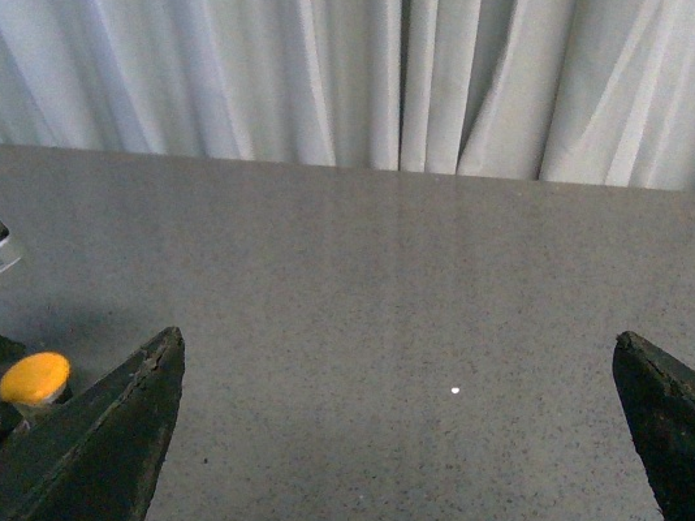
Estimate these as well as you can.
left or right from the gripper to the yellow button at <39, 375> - Left.
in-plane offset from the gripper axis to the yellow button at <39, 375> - Left 8 inches, down 6 inches.
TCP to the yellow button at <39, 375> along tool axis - 6 inches.
